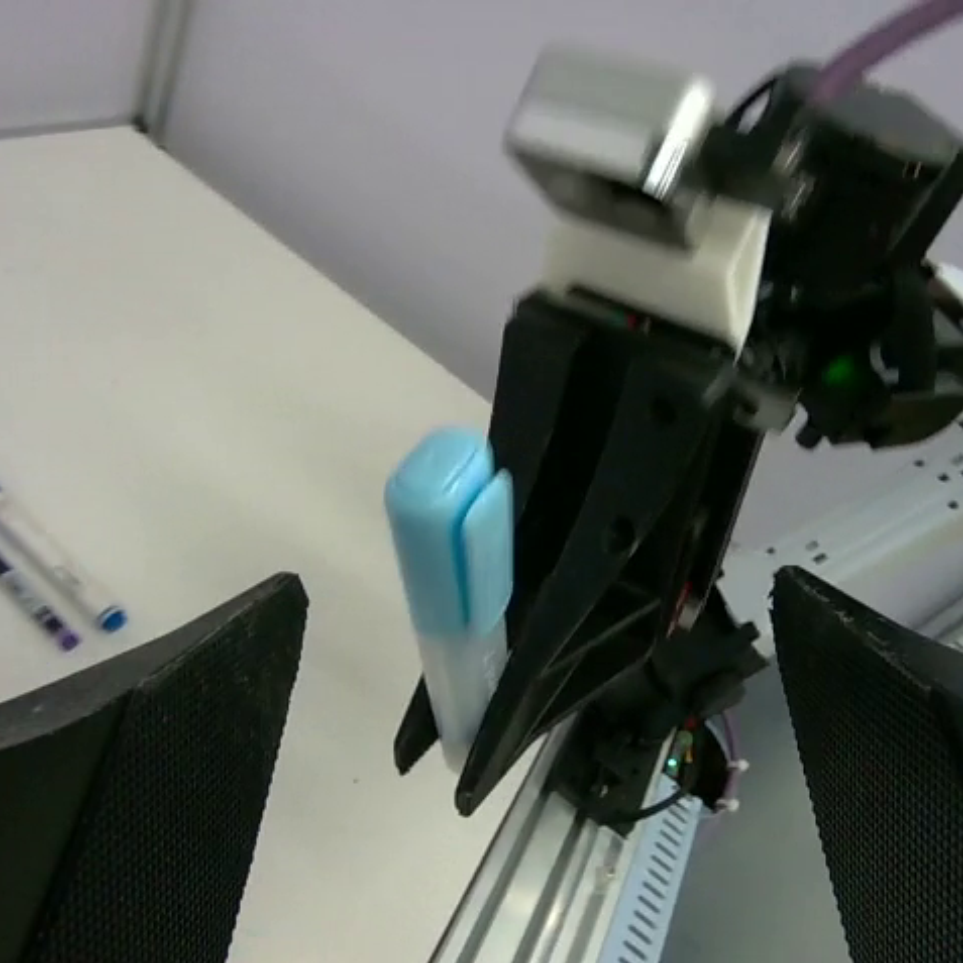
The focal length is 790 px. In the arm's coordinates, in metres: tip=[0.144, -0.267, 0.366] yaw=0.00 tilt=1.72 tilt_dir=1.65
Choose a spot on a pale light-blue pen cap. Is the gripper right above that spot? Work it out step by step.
Pale light-blue pen cap: at (447, 499)
Going straight down, the gripper lands: below the image
Error right in the image ≈ -0.022 m
Error up in the image ≈ 0.005 m
Image right, in the arm's axes = (cos(yaw), sin(yaw)) = (cos(0.00), sin(0.00)) = (1.000, 0.000)
Image up, in the arm's axes = (-sin(yaw), cos(yaw)) = (0.000, 1.000)
Move = error right * image right + error up * image up = -0.022 * (1.000, 0.000) + 0.005 * (0.000, 1.000) = (-0.022, 0.005) m
Target = tip + move = (0.144, -0.267) + (-0.022, 0.005) = (0.122, -0.262) m
Distance to move = sqrt((-0.022)^2 + 0.005^2) = 0.023 m
Lined up (within 0.02 m)? 0.023 >= 0.02, so no
